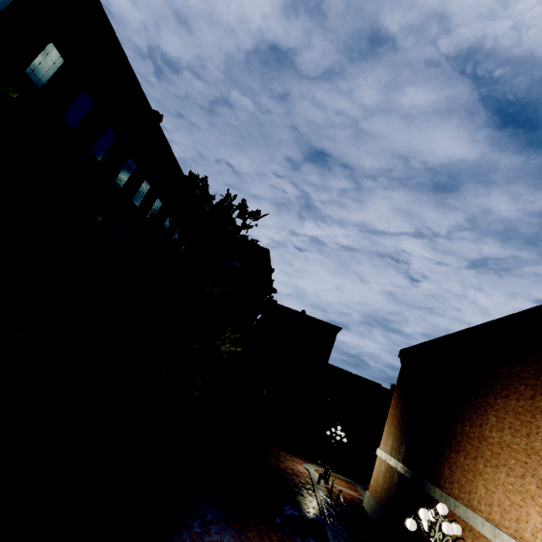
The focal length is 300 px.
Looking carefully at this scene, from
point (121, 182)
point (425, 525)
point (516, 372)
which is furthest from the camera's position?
point (121, 182)

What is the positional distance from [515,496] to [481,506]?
5.12 feet

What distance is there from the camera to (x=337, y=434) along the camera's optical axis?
2182 centimetres

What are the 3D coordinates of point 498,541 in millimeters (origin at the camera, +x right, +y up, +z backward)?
(6482, -7730, -8512)

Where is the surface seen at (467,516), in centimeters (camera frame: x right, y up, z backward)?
(658, -824, -1000)

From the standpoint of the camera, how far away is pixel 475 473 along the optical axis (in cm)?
1057

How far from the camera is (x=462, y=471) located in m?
11.3

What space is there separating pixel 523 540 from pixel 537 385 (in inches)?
166

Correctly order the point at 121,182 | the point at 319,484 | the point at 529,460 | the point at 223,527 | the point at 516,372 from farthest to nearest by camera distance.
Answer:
the point at 319,484 → the point at 121,182 → the point at 516,372 → the point at 223,527 → the point at 529,460

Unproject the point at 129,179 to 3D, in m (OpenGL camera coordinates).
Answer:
(-6.89, 4.42, -14.40)

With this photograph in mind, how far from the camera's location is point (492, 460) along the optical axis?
1000cm

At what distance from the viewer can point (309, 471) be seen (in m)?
21.5

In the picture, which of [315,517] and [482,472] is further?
[315,517]

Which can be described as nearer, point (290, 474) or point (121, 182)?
point (121, 182)

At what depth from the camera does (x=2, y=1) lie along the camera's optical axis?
26.1 ft

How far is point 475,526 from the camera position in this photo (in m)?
9.52

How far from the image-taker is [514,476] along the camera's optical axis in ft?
29.4

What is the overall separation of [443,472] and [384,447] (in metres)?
7.53

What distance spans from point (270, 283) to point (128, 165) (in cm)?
904

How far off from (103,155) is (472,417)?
1842cm

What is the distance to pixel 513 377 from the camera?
10.5 metres

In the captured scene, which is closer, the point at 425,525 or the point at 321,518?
the point at 425,525

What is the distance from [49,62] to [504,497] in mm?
19477
